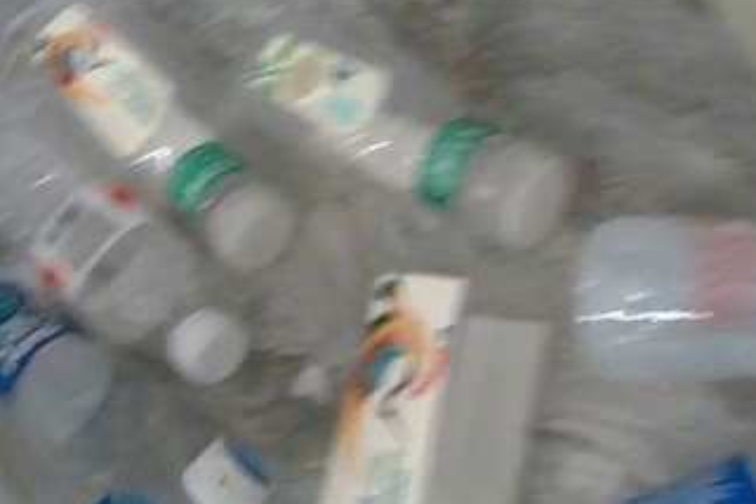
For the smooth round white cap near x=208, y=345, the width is 35 millimetres.
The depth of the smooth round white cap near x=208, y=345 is 410 millimetres.
